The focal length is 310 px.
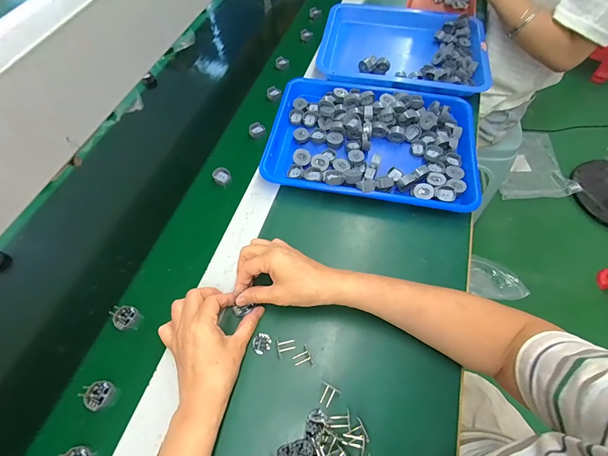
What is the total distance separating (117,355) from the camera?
392 millimetres

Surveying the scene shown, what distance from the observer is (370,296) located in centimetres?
34.3

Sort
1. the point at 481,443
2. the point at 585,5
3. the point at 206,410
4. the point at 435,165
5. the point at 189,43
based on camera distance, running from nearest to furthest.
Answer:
the point at 206,410
the point at 481,443
the point at 435,165
the point at 585,5
the point at 189,43

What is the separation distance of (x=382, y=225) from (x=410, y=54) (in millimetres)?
493

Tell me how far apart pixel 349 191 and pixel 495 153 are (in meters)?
0.679

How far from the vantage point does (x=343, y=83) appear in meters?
0.588

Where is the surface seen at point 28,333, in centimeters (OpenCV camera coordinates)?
(-64.4, 24.7, 72.2)

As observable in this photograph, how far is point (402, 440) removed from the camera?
13.10 inches

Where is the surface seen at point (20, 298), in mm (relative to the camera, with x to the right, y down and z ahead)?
(-652, 162, 711)

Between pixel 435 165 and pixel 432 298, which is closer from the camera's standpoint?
pixel 432 298

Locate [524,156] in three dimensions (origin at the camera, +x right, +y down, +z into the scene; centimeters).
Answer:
(98.6, -32.0, 138.2)

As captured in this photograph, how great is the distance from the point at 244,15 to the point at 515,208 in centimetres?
136.6

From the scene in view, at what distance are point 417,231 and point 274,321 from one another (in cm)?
23.5

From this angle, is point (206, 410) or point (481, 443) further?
point (481, 443)

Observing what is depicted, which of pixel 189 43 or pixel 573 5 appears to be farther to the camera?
pixel 189 43

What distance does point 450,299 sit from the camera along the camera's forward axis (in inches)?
13.55

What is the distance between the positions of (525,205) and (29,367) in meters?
1.722

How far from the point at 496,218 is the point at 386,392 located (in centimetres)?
119.9

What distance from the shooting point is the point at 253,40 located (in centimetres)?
128.8

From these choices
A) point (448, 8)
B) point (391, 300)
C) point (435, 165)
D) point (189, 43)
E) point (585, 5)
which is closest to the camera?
point (391, 300)

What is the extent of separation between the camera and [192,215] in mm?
505

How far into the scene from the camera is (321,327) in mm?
378

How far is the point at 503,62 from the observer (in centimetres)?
69.6
